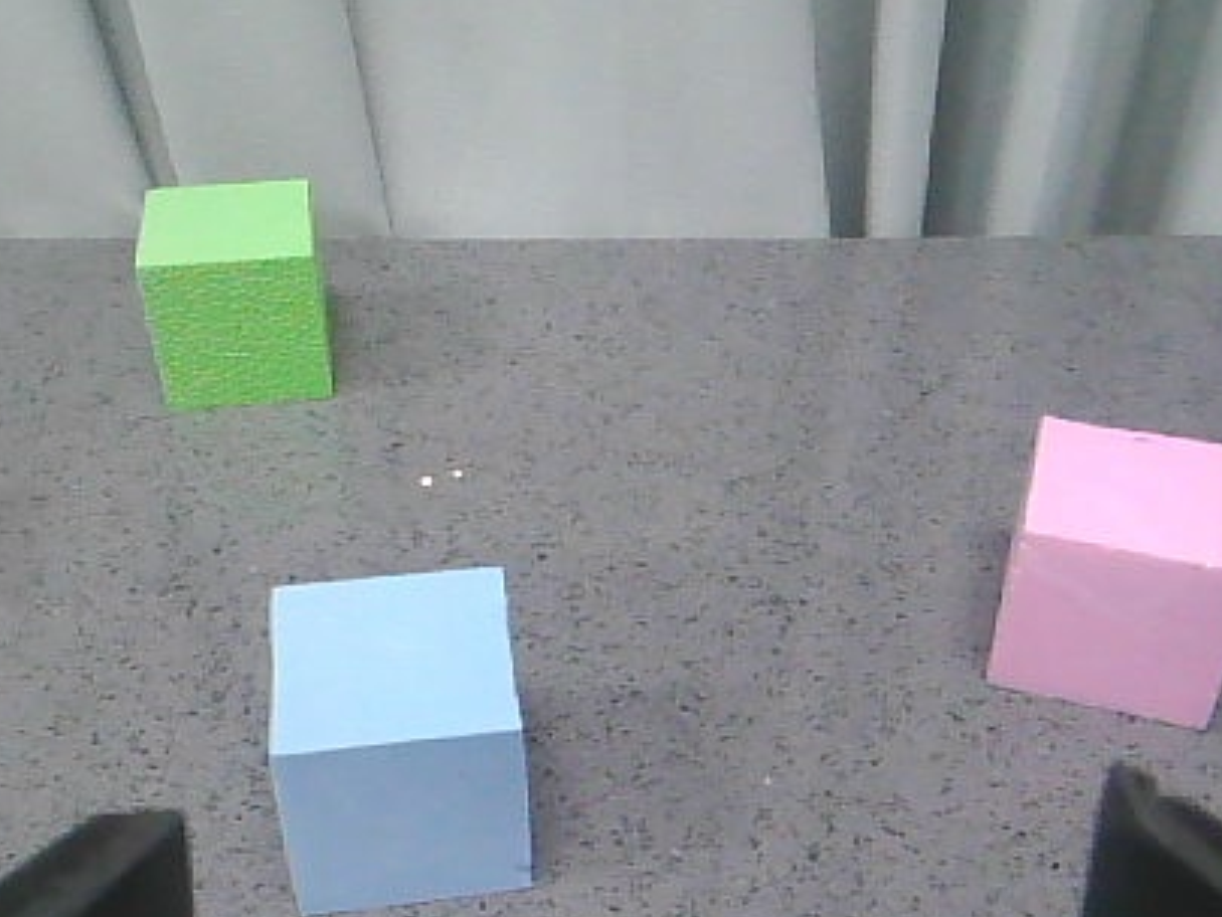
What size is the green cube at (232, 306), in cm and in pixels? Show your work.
Physical size: about 8.1 cm
Opposite edges: (222, 186), (241, 402)
Size in pixels = sqrt((241 - 222)^2 + (402 - 186)^2) = 217 px
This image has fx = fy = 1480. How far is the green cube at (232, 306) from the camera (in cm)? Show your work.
Distance from the camera = focal length * physical size / size in pixels = 1480 * 8.1 / 217 = 55.2 cm
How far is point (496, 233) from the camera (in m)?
0.67
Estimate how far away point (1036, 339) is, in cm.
59.8
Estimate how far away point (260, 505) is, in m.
0.51
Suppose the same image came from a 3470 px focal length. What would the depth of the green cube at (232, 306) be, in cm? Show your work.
Distance from the camera = focal length * physical size / size in pixels = 3470 * 8.1 / 217 = 129.5 cm
